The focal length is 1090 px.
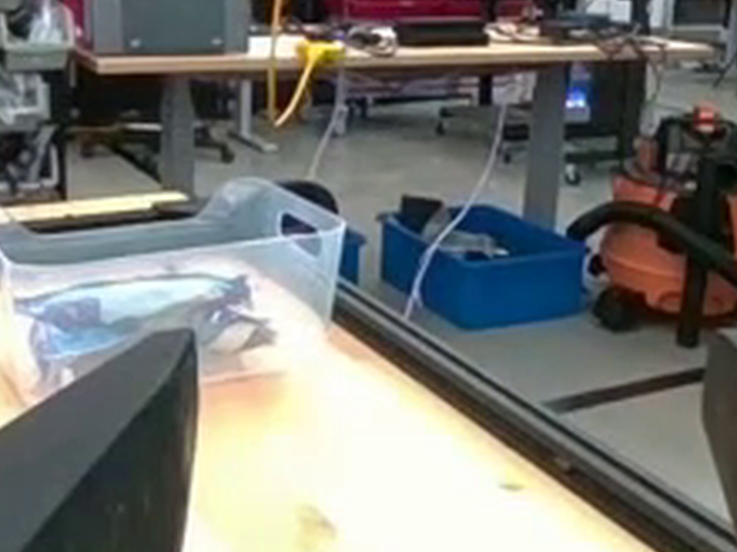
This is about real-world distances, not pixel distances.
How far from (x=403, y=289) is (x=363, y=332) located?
2382 mm

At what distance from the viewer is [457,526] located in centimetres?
47.5

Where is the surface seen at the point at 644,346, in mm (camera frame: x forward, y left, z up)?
(2860, -719, -179)

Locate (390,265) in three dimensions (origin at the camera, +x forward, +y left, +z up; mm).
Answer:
(3116, -62, 33)

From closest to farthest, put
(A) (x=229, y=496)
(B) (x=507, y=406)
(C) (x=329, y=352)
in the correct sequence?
(A) (x=229, y=496) → (B) (x=507, y=406) → (C) (x=329, y=352)

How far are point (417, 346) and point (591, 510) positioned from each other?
0.16 metres

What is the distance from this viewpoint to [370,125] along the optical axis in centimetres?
455.7

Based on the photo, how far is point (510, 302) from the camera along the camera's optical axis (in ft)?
9.67

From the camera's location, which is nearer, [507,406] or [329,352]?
[507,406]

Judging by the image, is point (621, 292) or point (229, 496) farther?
point (621, 292)

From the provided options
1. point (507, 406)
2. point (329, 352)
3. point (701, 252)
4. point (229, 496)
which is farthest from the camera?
point (701, 252)

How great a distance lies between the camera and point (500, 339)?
2.87m

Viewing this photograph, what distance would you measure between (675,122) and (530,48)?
17.15 inches

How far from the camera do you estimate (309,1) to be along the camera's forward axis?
360.1 cm

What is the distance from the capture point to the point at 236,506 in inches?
18.94

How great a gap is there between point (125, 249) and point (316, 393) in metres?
0.17

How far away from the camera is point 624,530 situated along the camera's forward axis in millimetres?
476

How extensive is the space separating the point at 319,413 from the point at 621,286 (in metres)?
2.50

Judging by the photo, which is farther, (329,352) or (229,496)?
(329,352)

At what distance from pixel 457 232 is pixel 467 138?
1.38 metres

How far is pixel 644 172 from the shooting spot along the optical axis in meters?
2.93

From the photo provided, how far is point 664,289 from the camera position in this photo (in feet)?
9.48

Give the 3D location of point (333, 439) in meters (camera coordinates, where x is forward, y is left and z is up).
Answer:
(0.545, 0.018, -0.080)
